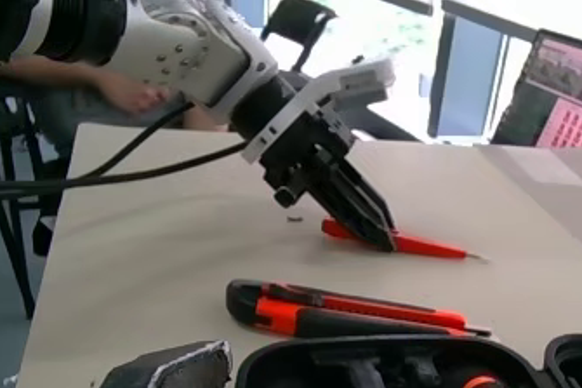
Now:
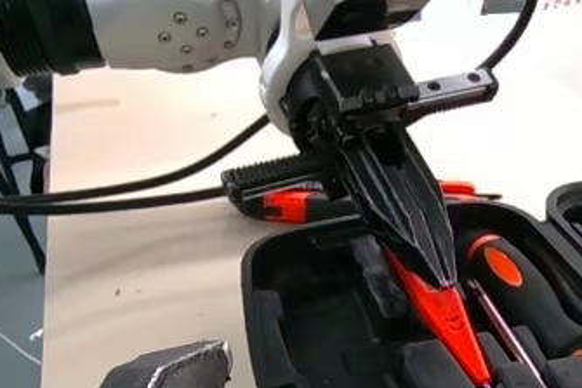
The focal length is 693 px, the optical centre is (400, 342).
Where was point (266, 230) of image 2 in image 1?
[261, 340]
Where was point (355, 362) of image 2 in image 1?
out of view
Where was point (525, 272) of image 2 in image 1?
out of view
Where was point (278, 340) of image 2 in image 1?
out of view
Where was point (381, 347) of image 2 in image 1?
out of view
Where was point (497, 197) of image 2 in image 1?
[487, 334]
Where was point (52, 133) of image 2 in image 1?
[69, 205]
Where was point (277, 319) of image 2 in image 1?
out of view
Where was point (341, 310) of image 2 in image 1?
out of view
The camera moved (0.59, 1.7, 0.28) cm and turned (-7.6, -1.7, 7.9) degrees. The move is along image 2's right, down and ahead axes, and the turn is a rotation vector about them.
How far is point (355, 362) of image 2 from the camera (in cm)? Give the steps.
Match in image 1: out of view, so can't triangulate
Estimated depth ≈ 27.9 cm
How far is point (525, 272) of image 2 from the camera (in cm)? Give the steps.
Match in image 1: out of view, so can't triangulate
Estimated depth ≈ 29.9 cm
